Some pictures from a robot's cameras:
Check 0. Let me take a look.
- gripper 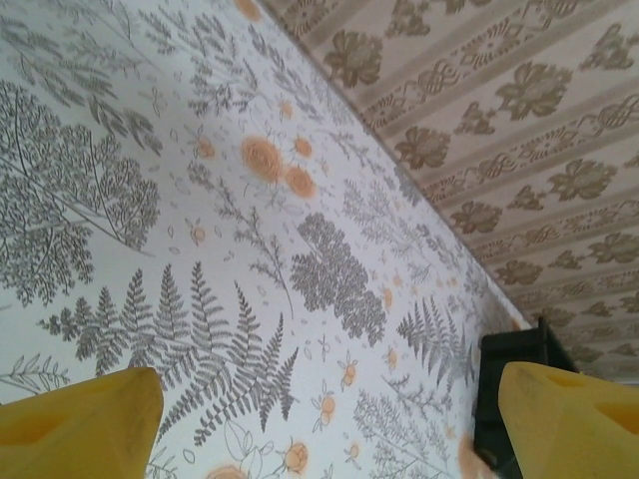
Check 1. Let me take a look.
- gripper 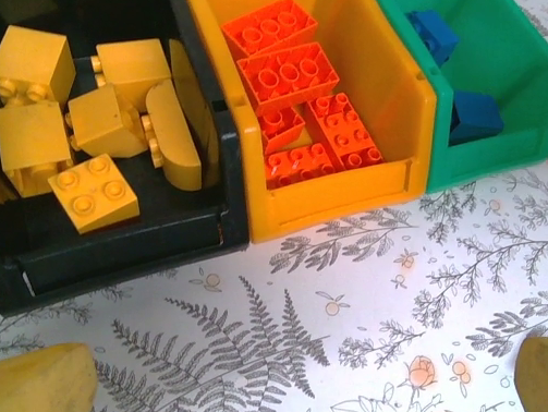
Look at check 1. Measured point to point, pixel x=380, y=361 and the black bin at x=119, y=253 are 15.9cm apart.
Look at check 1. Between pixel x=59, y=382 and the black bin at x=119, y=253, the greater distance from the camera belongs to the black bin at x=119, y=253.
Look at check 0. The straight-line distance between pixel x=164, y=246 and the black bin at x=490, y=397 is 39.5cm.
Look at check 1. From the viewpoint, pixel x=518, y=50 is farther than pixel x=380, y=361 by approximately 5.5cm.
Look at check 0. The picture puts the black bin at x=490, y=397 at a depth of 44.1cm.
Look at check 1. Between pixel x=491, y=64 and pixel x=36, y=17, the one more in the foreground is pixel x=36, y=17.
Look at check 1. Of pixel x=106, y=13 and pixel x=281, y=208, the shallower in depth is pixel x=281, y=208.
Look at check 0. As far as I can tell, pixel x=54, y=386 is 17.7cm from the camera.
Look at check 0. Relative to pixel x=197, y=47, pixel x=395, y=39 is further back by 10.6cm.
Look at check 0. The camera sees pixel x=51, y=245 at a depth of 19.3cm.
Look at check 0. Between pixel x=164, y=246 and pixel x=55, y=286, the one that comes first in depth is pixel x=55, y=286.
